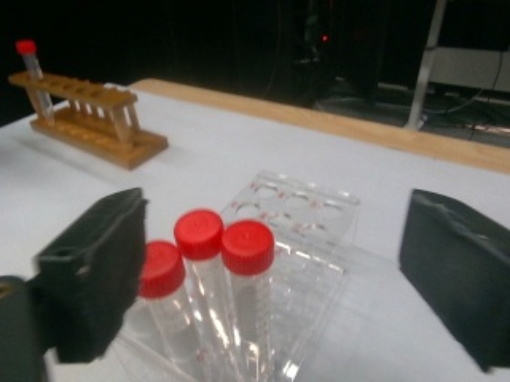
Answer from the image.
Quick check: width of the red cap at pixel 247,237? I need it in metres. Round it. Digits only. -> 0.02
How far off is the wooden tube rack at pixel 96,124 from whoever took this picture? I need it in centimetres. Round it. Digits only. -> 50
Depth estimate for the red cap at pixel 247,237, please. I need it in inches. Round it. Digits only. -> 5
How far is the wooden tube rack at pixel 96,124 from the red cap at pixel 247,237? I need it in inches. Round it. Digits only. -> 17
